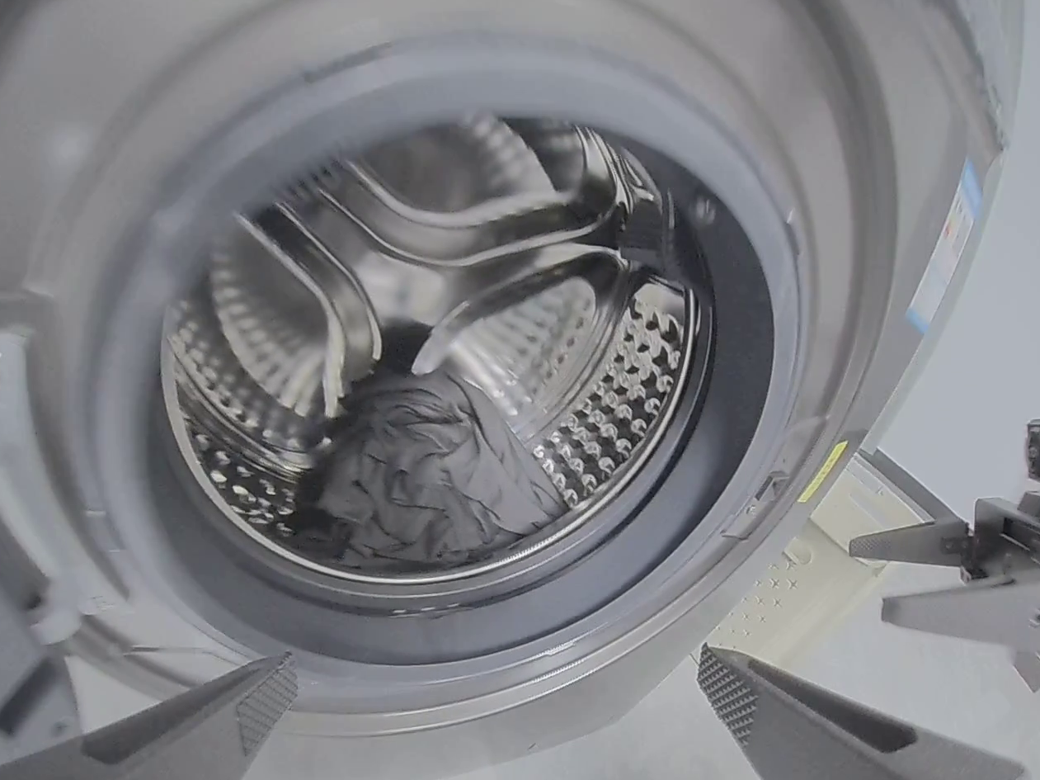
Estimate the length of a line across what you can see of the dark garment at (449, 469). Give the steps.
Physical size ≈ 19.1 cm
Endpoints: (324, 468), (544, 471)
Apparent size = sqrt((544 - 324)^2 + (471 - 468)^2) = 220 px
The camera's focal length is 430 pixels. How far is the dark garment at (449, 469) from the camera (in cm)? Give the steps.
Depth = focal length * physical size / apparent size = 430 * 19.1 / 220 = 37.3 cm
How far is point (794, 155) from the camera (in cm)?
11.9
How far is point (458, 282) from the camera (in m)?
0.393
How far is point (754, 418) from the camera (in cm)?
20.7
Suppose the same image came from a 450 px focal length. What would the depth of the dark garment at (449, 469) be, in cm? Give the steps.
Depth = focal length * physical size / apparent size = 450 * 19.1 / 220 = 39.1 cm
